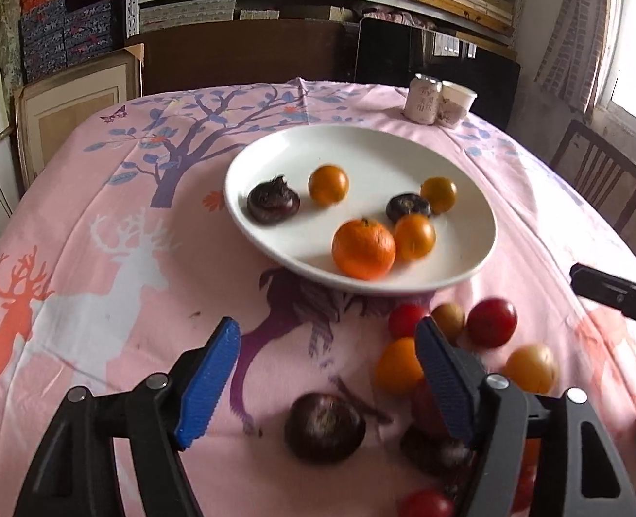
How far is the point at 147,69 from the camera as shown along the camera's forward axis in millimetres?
855

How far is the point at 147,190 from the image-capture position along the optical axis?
282 mm

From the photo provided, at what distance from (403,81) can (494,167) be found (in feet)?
3.029

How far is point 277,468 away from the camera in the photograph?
13.1 centimetres

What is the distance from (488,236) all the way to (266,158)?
0.233 meters

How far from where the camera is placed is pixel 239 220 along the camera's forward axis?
0.688 ft

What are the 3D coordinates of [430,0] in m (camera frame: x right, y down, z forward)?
(0.486, -1.129, 0.871)

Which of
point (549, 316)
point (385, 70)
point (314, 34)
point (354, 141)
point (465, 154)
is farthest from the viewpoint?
point (385, 70)

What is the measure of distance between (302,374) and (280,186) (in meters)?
0.147

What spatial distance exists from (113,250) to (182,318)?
0.327 ft

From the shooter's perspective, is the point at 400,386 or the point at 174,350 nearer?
the point at 400,386

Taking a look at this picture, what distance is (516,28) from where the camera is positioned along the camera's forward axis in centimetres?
104.9

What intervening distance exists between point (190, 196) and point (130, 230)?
0.071m

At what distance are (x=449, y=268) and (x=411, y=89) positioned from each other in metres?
0.416

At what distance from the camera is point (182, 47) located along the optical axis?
85.5 cm

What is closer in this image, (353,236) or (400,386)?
(400,386)

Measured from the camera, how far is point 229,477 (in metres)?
0.123

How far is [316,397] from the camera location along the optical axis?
5.75 inches

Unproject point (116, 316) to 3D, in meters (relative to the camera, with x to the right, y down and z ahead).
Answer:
(-0.146, 0.043, 0.178)

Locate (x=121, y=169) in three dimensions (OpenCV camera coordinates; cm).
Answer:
(-24.9, -10.9, 30.6)

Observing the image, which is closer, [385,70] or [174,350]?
[174,350]

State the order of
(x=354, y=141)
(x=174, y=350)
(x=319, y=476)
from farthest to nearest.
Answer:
1. (x=354, y=141)
2. (x=174, y=350)
3. (x=319, y=476)

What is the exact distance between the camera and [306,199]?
0.283m
